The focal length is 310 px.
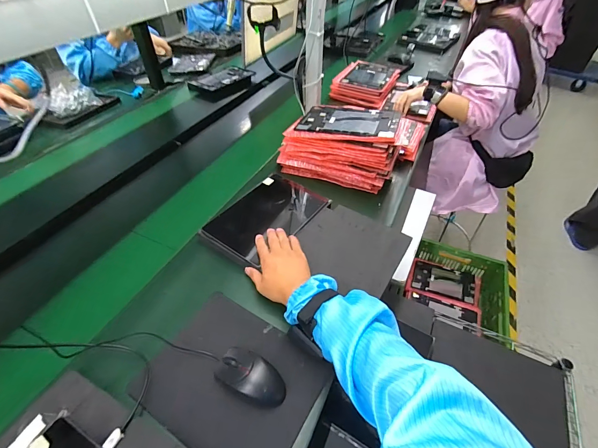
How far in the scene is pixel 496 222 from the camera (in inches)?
71.89

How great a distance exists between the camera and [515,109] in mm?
1026

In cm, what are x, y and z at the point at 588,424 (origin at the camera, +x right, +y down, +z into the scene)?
(98.8, 68.7, 106.2)

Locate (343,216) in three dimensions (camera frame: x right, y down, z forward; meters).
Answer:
(0.101, -0.016, 0.707)

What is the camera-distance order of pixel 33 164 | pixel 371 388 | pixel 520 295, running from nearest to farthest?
pixel 371 388
pixel 33 164
pixel 520 295

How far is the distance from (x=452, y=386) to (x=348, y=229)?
41.1 cm

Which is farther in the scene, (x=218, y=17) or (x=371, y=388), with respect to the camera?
(x=218, y=17)

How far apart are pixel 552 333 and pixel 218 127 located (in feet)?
5.051

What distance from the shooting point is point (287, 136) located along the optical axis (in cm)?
80.6

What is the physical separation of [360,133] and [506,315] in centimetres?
88.0

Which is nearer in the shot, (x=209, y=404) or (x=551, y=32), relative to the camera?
(x=209, y=404)

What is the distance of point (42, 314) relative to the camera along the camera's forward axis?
1.842 feet

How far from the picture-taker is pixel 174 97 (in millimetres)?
1250

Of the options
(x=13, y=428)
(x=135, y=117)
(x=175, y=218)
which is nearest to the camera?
(x=13, y=428)

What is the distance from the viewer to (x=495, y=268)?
125.9 cm

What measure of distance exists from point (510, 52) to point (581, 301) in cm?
101.7

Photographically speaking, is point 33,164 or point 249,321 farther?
point 33,164

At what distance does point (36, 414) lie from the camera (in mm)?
417

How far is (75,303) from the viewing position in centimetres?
59.6

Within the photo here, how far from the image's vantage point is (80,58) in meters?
1.256

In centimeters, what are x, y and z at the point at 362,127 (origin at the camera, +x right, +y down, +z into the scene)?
(15.7, -23.9, 76.6)

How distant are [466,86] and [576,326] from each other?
3.409 feet

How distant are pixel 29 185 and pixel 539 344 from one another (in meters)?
1.850
